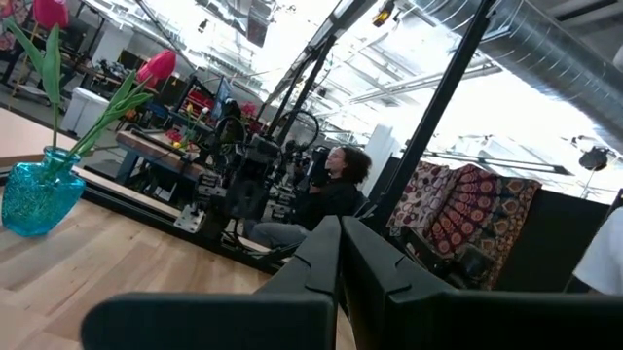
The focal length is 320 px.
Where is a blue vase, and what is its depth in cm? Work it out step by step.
Position in the image: (44, 189)
Endpoints: (19, 235), (62, 150)
Size in the image = √((62 − 19)² + (235 − 150)²) = 95 px
Physical size ≈ 13.4 cm
Distance from the camera = focal length × physical size / size in the image = 320 × 13.4 / 95 = 45.1 cm
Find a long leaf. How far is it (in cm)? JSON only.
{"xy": [33, 52], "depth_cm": 41.7}
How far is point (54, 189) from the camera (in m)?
0.46
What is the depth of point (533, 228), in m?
2.15
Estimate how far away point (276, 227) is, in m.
2.16
